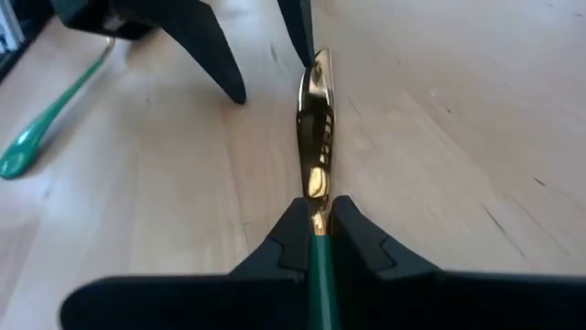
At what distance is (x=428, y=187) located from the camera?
106mm

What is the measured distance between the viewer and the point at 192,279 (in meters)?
0.035

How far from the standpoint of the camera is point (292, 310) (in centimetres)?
3.6

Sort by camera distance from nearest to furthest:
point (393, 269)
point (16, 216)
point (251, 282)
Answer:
point (251, 282) → point (393, 269) → point (16, 216)

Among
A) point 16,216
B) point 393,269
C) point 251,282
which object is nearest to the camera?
point 251,282

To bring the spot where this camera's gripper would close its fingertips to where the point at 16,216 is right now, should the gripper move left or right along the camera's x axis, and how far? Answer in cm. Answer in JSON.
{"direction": "left", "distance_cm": 13.4}

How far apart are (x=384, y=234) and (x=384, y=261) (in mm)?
14

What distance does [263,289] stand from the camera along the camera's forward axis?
0.034 meters

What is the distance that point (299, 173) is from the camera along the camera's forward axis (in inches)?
4.64

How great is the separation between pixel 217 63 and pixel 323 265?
97 millimetres

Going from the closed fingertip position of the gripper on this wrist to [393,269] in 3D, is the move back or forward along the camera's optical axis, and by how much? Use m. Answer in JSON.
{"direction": "back", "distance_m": 0.050}

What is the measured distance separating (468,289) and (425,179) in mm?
79

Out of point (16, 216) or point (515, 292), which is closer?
point (515, 292)

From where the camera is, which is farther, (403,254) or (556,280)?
(403,254)

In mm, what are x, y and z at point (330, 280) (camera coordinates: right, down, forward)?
(11, 34, 88)

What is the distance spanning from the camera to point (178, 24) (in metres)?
0.122

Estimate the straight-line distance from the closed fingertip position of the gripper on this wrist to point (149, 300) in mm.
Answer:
79

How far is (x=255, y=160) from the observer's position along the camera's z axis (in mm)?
125

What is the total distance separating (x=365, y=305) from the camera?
0.066 metres

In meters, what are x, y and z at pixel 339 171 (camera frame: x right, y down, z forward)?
(0.018, 0.002, 0.115)

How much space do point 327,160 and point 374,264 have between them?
0.186 feet

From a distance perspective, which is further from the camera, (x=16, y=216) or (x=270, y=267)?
(x=16, y=216)

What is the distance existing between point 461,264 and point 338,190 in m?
0.046

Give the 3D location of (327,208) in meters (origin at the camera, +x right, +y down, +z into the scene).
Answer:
(0.012, 0.015, 0.103)

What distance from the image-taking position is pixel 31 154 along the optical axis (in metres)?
0.159

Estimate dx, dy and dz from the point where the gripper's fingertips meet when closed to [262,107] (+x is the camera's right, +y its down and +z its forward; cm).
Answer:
(-2.6, -4.8, 4.0)
